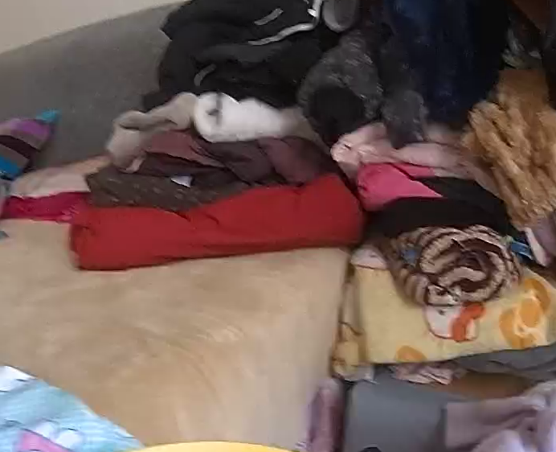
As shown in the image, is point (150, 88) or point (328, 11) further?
point (150, 88)

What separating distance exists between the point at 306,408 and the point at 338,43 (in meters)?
0.64

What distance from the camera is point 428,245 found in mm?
731

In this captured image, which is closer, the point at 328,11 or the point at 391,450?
the point at 391,450

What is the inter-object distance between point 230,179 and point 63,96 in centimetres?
102.6

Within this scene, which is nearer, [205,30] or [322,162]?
[322,162]

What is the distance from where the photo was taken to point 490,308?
2.337ft

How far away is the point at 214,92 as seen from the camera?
99.2cm

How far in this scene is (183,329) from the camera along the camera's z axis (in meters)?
0.57

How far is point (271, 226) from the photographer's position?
0.83m

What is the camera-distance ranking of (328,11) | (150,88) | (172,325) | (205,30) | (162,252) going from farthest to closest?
(150,88)
(205,30)
(328,11)
(162,252)
(172,325)

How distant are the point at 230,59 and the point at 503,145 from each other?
553mm

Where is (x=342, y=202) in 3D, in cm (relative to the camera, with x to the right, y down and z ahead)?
(11.4, -4.3, 85.9)

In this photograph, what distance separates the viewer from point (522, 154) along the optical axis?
2.110ft

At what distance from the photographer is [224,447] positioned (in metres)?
0.31

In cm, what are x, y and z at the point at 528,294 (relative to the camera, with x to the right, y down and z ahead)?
(40.2, 8.6, 70.4)

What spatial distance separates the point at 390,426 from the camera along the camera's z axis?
29.00 inches

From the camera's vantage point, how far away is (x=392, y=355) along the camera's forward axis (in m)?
0.75

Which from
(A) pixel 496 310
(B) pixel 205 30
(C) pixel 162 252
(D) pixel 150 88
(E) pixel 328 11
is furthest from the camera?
(D) pixel 150 88

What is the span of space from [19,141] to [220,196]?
106.4cm

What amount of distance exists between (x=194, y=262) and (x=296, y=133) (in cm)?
33.5

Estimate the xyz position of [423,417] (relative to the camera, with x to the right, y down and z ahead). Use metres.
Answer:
(0.244, 0.284, 0.719)

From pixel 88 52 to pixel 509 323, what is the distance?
1.55 meters
